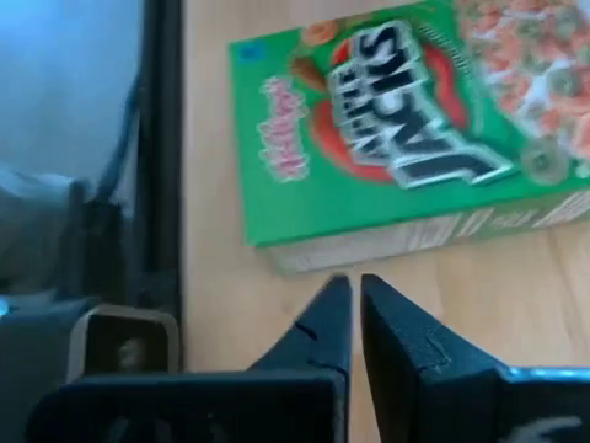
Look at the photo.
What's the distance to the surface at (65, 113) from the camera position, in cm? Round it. 115 cm
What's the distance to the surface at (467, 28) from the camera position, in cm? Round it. 12 cm
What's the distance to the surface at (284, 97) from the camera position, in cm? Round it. 12 cm
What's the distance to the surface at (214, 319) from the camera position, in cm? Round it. 15 cm
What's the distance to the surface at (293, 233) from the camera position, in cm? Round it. 11 cm
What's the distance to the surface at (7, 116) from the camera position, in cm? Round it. 118 cm
